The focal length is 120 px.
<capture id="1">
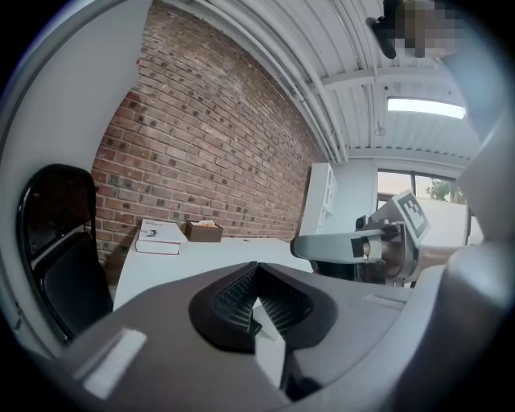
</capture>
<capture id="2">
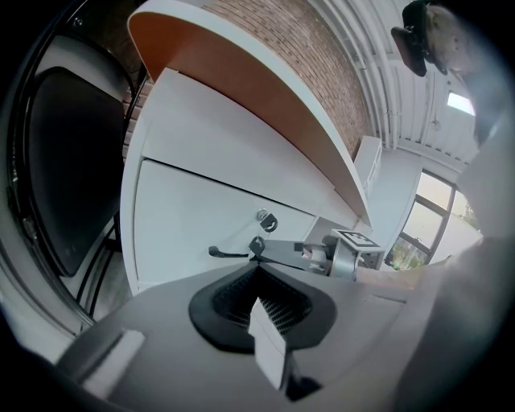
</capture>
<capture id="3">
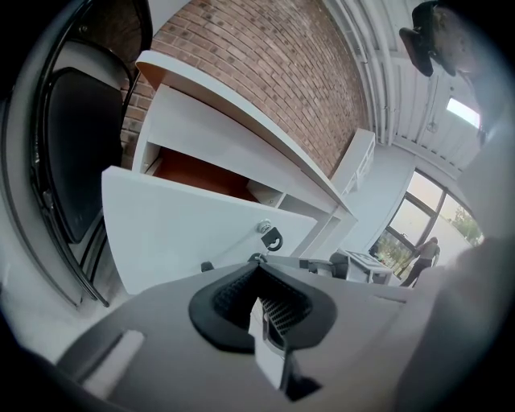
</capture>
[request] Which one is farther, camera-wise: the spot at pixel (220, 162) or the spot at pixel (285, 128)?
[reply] the spot at pixel (285, 128)
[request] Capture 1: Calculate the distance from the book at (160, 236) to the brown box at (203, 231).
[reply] 26 centimetres
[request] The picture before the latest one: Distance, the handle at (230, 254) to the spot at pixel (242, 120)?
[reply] 17 centimetres
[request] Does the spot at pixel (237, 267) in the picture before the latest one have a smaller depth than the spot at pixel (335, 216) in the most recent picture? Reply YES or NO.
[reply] YES
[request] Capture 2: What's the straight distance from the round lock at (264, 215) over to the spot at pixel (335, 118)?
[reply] 142 centimetres
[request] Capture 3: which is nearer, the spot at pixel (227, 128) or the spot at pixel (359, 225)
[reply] the spot at pixel (227, 128)
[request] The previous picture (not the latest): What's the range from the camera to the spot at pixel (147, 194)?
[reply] 9 centimetres
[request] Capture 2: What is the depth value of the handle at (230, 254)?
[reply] 17 centimetres
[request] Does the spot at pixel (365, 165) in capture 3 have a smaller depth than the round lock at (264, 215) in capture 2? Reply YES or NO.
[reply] NO
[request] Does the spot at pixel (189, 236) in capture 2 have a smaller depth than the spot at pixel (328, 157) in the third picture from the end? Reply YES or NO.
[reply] YES
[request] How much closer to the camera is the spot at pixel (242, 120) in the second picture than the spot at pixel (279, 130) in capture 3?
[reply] 4 centimetres
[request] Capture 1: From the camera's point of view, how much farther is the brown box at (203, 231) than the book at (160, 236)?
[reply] 25 centimetres
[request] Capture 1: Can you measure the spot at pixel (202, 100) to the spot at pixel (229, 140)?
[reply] 34 centimetres
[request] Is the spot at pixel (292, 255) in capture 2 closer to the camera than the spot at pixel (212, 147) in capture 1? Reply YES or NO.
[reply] YES
